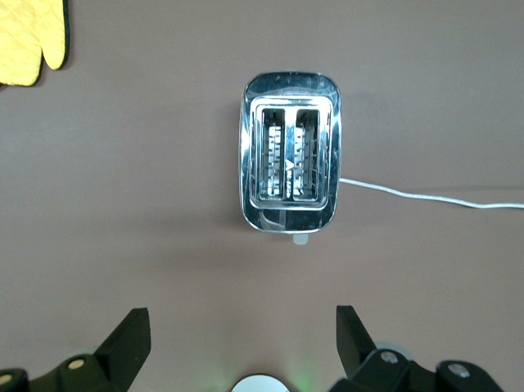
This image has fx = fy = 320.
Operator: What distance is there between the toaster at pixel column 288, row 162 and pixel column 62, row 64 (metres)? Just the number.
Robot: 0.537
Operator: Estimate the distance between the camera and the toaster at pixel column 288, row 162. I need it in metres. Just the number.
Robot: 0.483
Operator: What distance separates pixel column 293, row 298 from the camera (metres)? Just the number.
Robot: 0.703
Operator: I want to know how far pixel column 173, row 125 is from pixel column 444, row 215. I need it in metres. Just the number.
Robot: 0.604
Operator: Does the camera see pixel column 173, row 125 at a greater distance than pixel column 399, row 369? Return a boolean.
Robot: true
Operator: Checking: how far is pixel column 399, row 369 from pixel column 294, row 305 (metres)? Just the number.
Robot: 0.637
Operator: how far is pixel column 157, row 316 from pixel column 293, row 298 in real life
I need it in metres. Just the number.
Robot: 0.313
